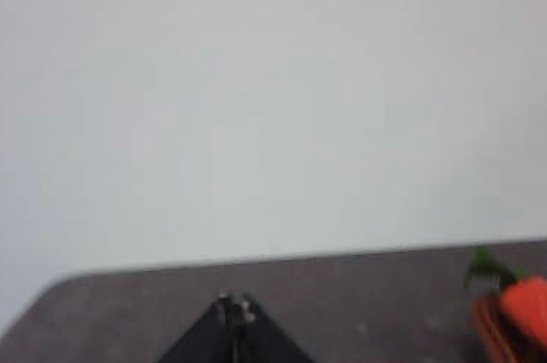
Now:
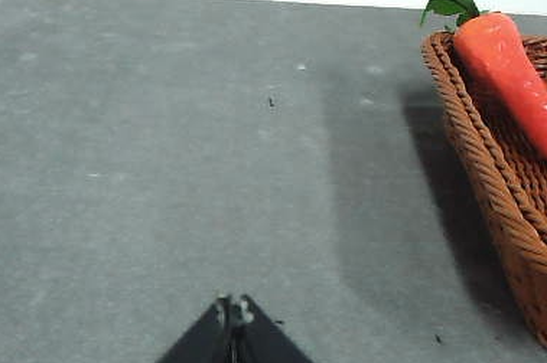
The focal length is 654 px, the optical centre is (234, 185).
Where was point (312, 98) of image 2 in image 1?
out of view
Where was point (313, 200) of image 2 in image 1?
out of view
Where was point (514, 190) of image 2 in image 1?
out of view
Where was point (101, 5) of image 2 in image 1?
[174, 281]
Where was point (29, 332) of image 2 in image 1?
out of view
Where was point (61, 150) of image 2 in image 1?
out of view
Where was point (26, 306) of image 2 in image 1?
out of view
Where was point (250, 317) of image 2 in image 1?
on the gripper
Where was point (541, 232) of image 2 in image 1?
out of view
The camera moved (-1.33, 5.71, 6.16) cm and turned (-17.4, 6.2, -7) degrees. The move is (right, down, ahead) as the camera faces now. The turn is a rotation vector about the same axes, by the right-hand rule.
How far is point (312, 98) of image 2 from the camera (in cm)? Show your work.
In image 1: out of view, so can't triangulate
Depth by eye ≈ 51.6 cm
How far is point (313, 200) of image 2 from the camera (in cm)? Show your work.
In image 1: out of view, so can't triangulate
Depth by eye ≈ 39.2 cm
